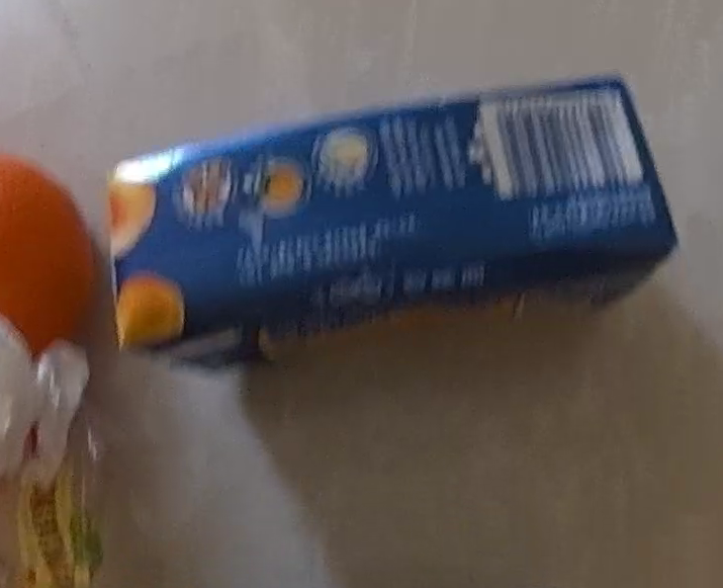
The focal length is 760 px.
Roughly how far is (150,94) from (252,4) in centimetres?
4.6

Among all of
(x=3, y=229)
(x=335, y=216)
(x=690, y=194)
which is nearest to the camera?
(x=335, y=216)

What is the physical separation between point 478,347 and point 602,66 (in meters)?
0.104

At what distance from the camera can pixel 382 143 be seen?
0.145 m

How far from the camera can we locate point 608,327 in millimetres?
185

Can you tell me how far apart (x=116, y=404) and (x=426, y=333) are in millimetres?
79

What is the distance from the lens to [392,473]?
6.76 inches

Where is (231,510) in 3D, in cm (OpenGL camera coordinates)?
(-3.1, -5.0, -16.9)

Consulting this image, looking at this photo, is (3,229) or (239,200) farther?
(3,229)

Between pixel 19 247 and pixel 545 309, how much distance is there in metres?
0.130

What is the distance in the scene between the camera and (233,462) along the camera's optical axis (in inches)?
6.85

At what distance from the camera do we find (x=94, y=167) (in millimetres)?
210

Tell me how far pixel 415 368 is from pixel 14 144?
0.469 feet

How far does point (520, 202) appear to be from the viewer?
5.66 inches

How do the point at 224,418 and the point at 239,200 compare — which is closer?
the point at 239,200

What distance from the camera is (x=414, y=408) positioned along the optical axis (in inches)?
7.00

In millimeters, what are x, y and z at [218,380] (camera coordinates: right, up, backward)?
(-35, -20, -182)

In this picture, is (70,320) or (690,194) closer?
(70,320)

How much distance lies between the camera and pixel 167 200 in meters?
0.147

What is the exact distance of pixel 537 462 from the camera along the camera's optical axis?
0.172 m

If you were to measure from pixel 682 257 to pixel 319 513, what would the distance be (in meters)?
0.118

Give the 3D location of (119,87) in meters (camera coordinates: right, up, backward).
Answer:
(-0.075, 0.067, -0.222)

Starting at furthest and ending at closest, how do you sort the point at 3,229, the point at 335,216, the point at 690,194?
1. the point at 690,194
2. the point at 3,229
3. the point at 335,216
